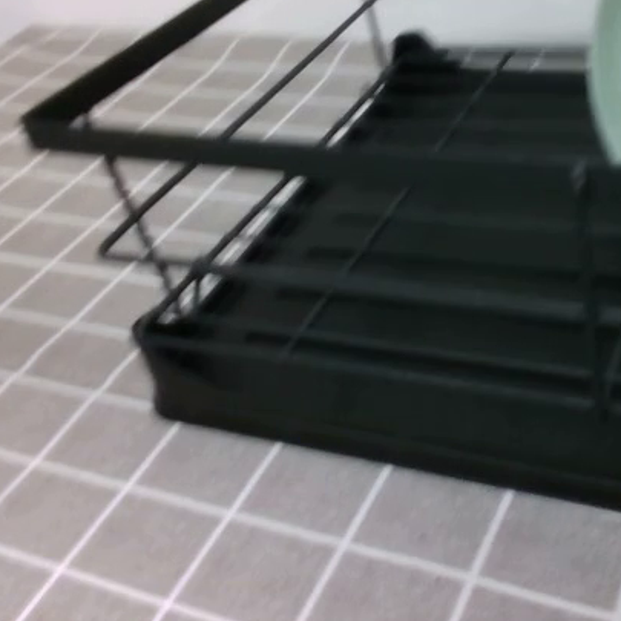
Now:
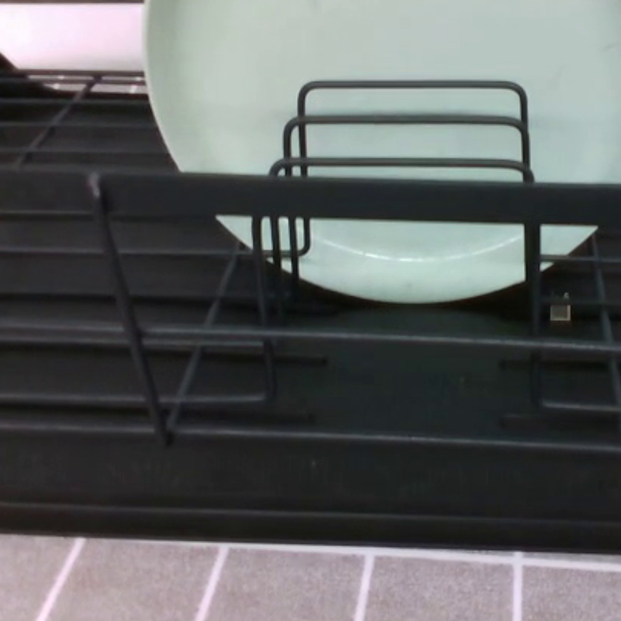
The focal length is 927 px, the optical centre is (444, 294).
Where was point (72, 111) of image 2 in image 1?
[487, 88]
